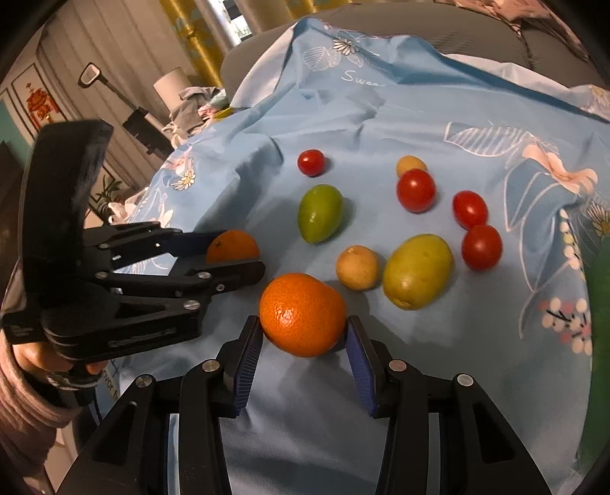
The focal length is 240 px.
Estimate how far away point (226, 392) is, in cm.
6.8
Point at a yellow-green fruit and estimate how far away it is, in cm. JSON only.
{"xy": [418, 270], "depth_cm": 10.5}
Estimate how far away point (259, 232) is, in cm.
20.4
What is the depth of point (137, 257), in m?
0.142
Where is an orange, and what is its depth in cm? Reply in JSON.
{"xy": [301, 312], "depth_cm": 10.5}
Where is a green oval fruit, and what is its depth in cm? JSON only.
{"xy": [320, 208], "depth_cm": 15.7}
